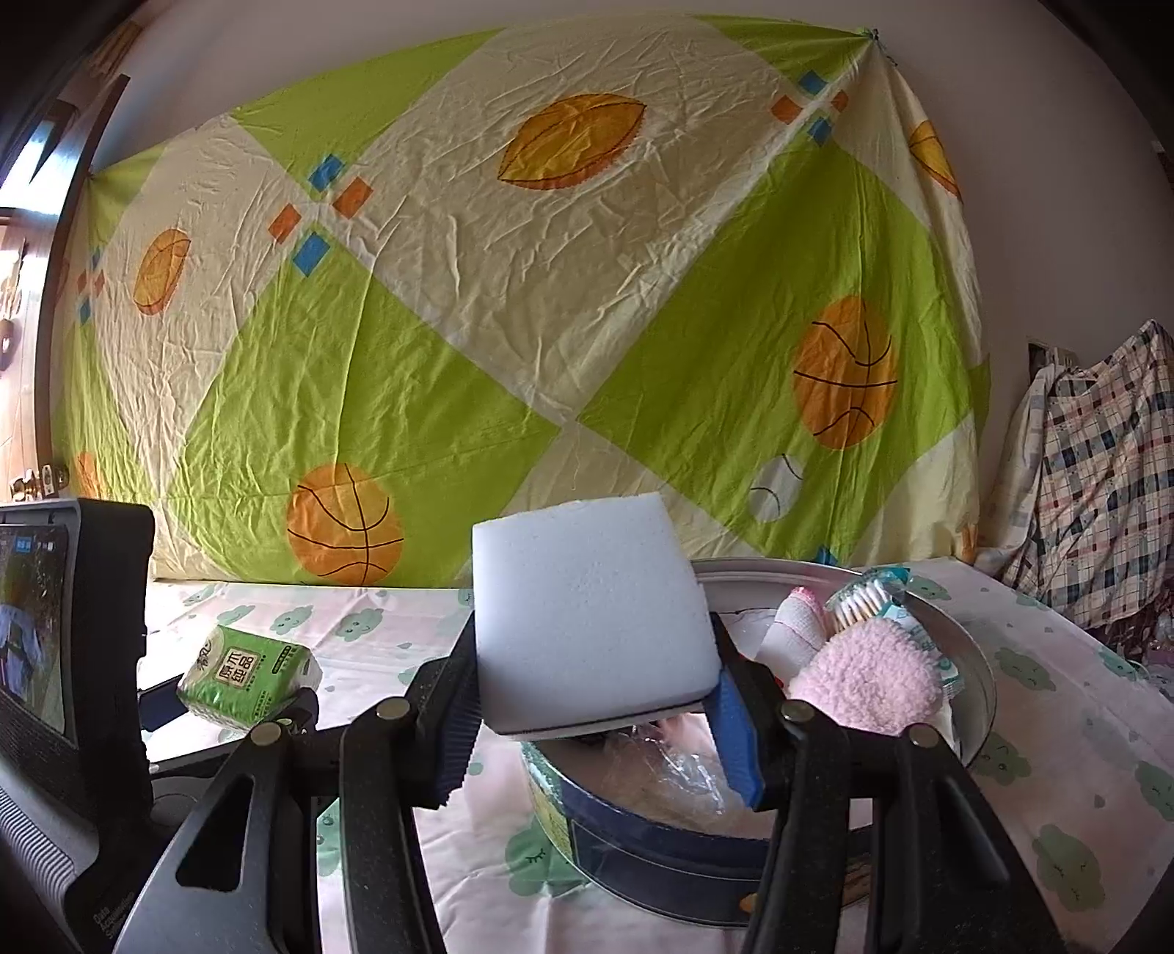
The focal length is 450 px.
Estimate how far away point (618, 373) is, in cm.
40.2
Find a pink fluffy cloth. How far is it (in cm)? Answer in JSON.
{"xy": [870, 680], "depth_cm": 17.9}
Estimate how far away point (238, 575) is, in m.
0.46
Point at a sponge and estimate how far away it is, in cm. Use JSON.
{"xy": [593, 614], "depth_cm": 9.6}
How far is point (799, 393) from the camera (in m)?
0.42
